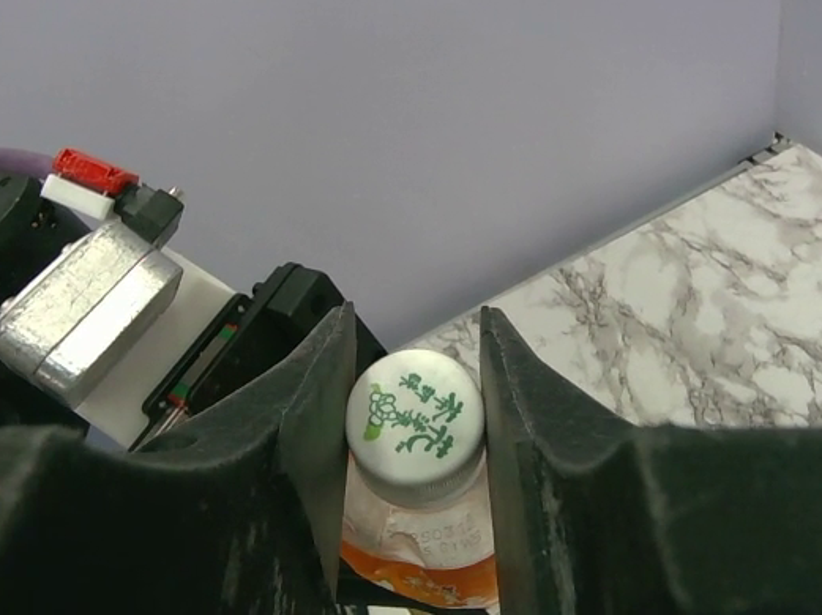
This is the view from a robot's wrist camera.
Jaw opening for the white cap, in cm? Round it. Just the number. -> 3
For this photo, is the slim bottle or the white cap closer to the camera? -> white cap
